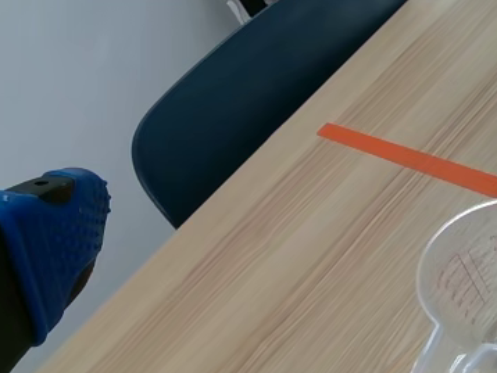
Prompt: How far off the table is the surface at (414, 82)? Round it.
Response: 0 cm

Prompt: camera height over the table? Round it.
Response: 33 cm

